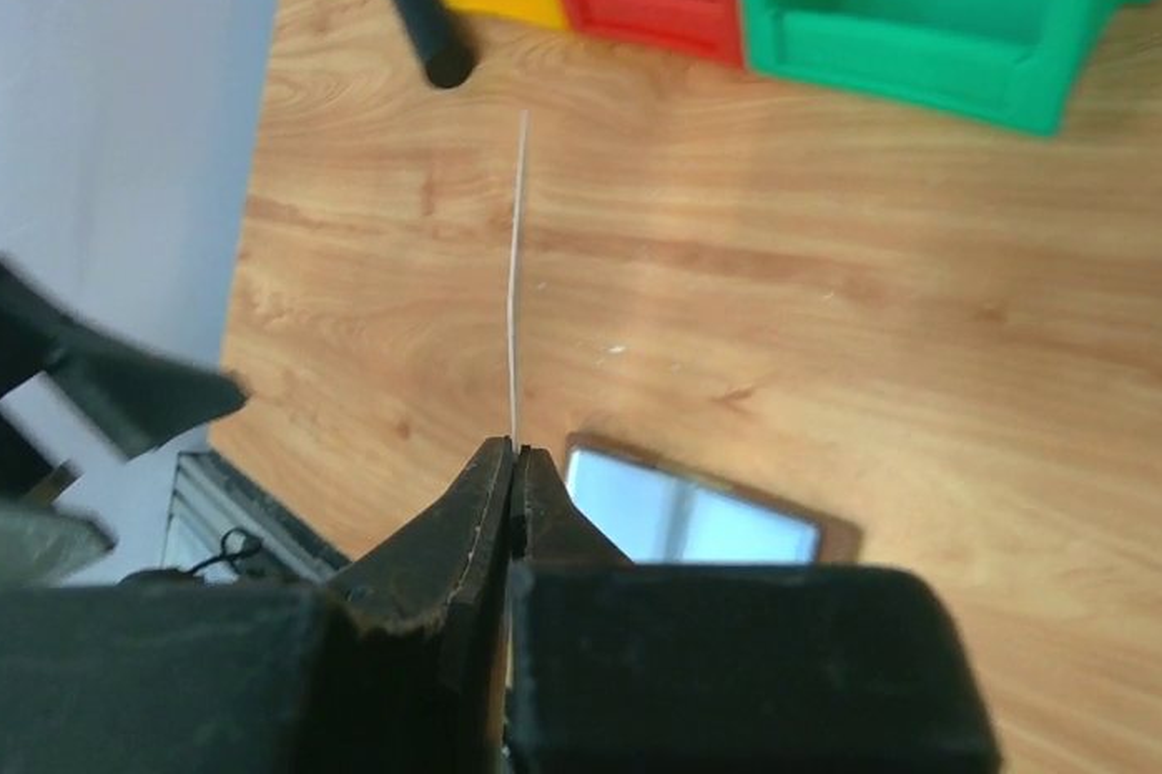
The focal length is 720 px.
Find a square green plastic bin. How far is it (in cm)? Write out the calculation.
Location: (960, 44)
Opposite edges: (747, 55), (1088, 55)
Apparent size = 1088 - 747 = 341 px
True size ~ 12.0 cm
Distance = focal length * true size / apparent size = 720 * 12.0 / 341 = 25.3 cm
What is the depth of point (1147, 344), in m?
0.23
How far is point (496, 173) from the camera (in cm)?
46.1
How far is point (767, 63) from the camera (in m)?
0.29
